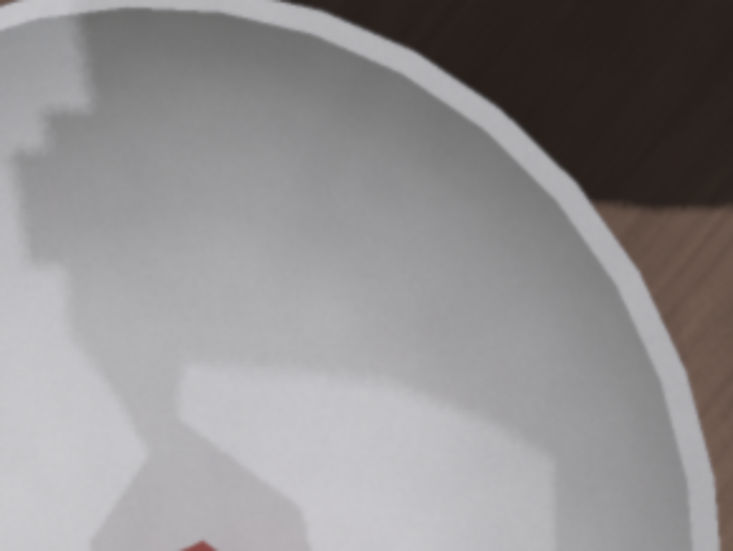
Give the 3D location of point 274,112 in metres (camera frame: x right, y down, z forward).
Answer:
(-0.013, -0.023, 0.169)

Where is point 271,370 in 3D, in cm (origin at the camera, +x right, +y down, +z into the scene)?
(-1.4, 1.4, 18.0)

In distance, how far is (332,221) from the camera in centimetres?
17.5

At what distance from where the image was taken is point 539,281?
0.524 feet

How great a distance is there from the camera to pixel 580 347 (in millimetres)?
158

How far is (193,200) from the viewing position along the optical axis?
0.588ft

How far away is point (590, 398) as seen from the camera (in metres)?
0.159

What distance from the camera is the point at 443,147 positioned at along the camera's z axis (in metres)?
0.159

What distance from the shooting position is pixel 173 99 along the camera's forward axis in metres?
0.171

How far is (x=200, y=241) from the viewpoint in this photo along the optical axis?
18.1 centimetres
